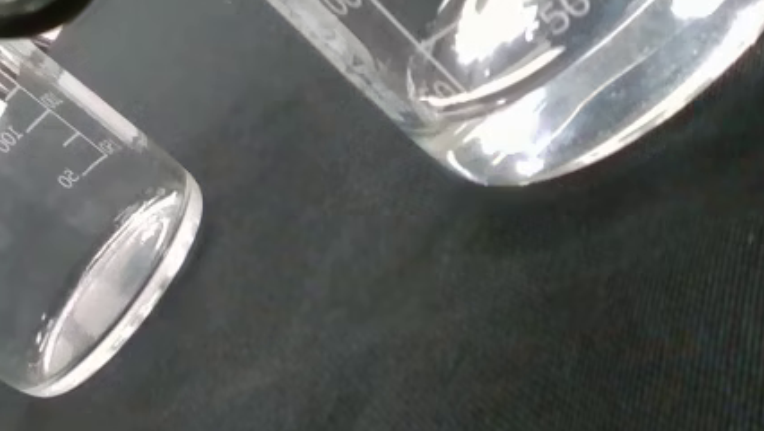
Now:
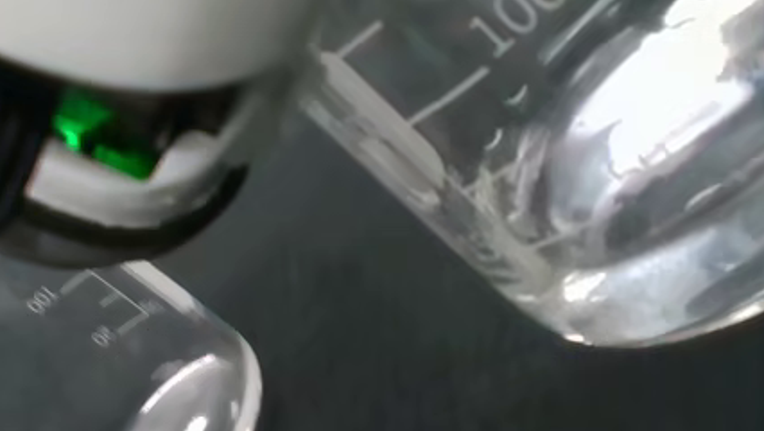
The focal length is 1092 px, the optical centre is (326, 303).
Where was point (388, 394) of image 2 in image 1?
[293, 206]
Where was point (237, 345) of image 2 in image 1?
[182, 179]
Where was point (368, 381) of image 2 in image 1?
[281, 199]
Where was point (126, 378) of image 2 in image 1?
[80, 208]
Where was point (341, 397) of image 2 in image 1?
[258, 216]
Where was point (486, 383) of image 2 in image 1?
[367, 182]
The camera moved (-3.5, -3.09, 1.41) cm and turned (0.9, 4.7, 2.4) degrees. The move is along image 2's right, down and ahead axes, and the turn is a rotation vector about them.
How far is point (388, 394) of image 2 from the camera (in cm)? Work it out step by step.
Match in image 1: (293, 206)
Lens distortion: small
Without the rotation = (293, 206) rotated by (-0.9, -4.7, -2.4) degrees = (199, 226)
Disparity in x = 199 - 388 = -189 px
Pixels from centre = 199 - 326 = -127 px
Depth = (focal length · move right - pixels from centre · move ahead) / disparity = (1092 · (-3.5) - (-127) · 1.41) / (-189) = (-3822 - (-179.07)) / (-189) = -3642.93 / (-189) = 19.3 cm
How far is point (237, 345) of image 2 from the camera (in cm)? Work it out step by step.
Match in image 1: (182, 179)
Lens distortion: small
Without the rotation = (182, 179) rotated by (-0.9, -4.7, -2.4) degrees = (85, 203)
Disparity in x = 85 - 237 = -152 px
Pixels from centre = 85 - 326 = -241 px
Depth = (focal length · move right - pixels from centre · move ahead) / disparity = (1092 · (-3.5) - (-241) · 1.41) / (-152) = (-3822 - (-339.81)) / (-152) = -3482.19 / (-152) = 22.9 cm
